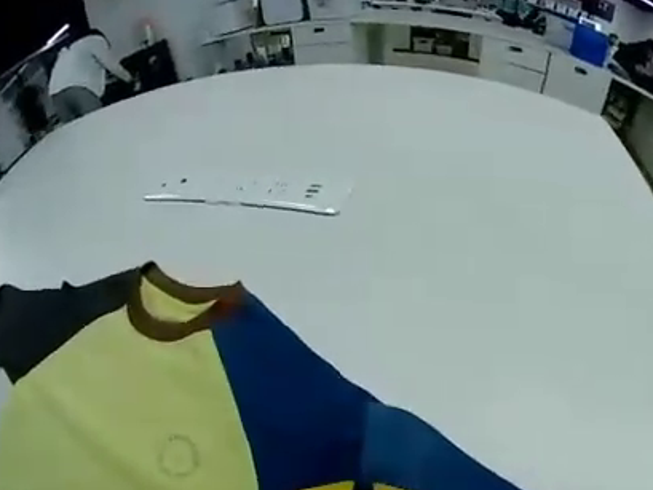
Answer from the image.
Q1. What is the distance between the spot at pixel <90, 227> and the spot at pixel <136, 182>, measured point to point (millimetres)? Just the number.
A1. 103

Q2. Which is the more faraway one, the spot at pixel <176, 403> or the spot at pixel <573, 471>?
A2. spot at pixel <176, 403>

Q3. The spot at pixel <90, 227> or the spot at pixel <75, 332>: which one is farther away from the camera?
A3. spot at pixel <90, 227>

Q4. Is the spot at pixel <136, 182> more distant from the camera than 1000 mm? Return a boolean.
A4. False

Q5. Estimate depth: the spot at pixel <526, 128>. Use millimetres. Just the number.
A5. 485

Q6. What distance is the spot at pixel <352, 120> from the camera at (millimetres)? Just the number.
A6. 512

